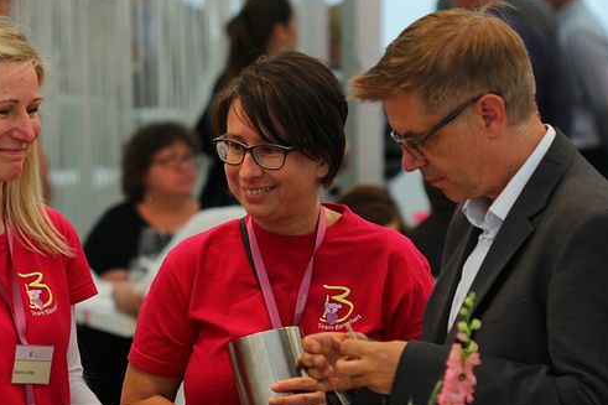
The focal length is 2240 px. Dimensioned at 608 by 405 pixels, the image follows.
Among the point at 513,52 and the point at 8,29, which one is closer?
the point at 513,52

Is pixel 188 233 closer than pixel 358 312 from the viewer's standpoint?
No

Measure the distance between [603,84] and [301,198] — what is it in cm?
716

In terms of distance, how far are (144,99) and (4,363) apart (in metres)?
6.73

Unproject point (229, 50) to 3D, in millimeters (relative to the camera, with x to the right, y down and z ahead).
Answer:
(-316, -648, 9530)

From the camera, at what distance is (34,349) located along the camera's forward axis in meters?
3.83

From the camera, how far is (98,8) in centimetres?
1032

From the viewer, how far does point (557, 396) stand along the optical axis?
10.0 ft

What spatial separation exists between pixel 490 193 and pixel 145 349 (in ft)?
2.85

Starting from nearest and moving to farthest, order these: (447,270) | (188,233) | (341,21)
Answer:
(447,270) < (188,233) < (341,21)

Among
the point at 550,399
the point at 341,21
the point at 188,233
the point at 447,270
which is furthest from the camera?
the point at 341,21

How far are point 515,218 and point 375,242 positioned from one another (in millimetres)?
750

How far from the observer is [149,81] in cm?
1046

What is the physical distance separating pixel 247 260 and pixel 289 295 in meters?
0.10

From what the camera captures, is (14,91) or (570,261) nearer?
(570,261)

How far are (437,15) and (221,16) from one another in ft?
23.7

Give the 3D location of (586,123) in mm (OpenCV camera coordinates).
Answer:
(1381, -388, 11007)

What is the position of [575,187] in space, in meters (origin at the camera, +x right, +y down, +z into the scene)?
(0.39, -0.02, 3.23)

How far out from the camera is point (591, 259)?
307 cm

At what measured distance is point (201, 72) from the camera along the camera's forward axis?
10.5 metres

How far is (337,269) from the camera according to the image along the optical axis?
3.95 m

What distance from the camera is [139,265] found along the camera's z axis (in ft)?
28.4

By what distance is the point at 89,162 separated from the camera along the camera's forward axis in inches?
408
